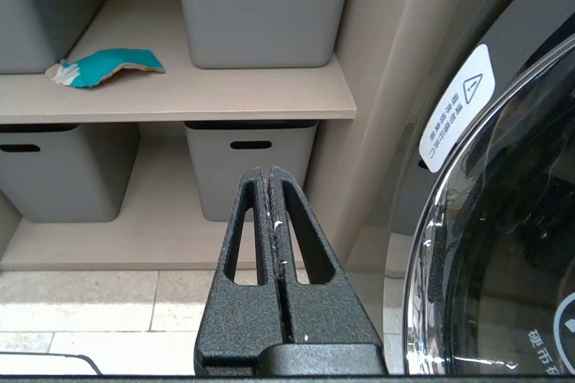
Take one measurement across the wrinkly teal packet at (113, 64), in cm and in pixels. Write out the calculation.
True size ~ 17.0 cm
Edges: (52, 78), (155, 56)
Apparent size = sqrt((155 - 52)**2 + (78 - 56)**2) = 105 px
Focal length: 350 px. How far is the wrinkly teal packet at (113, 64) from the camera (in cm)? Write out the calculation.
Distance = focal length * true size / apparent size = 350 * 17.0 / 105 = 56.7 cm
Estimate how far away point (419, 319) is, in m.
0.314
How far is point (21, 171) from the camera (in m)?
0.721
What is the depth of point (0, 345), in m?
0.727
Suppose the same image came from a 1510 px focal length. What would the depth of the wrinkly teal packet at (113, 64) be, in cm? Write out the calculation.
Distance = focal length * true size / apparent size = 1510 * 17.0 / 105 = 244.5 cm
